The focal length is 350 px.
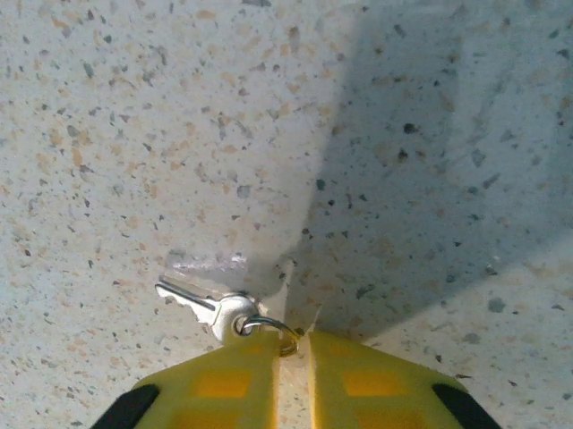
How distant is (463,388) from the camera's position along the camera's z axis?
0.06 meters

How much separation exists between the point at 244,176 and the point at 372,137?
0.03 metres

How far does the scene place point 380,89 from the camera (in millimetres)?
67

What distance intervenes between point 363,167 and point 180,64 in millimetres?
44

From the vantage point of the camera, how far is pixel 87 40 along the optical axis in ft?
0.25

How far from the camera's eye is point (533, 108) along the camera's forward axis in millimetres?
63

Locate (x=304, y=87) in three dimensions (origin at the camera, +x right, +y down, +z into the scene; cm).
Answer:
(0.3, -2.6, 7.0)

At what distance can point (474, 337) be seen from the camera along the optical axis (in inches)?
3.20

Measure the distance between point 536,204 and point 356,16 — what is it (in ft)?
0.16

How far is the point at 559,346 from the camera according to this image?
77 millimetres

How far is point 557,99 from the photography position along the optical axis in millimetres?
61

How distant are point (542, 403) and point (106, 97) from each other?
0.414 feet

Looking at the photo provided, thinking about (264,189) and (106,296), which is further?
(106,296)

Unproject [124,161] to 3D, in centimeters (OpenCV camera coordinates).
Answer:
(-4.0, -1.4, 8.5)

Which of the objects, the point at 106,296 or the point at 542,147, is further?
the point at 106,296

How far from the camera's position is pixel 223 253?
0.290ft

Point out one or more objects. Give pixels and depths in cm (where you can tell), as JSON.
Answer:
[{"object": "wire ring", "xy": [276, 329]}, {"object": "small silver key", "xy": [201, 306], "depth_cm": 9.6}]
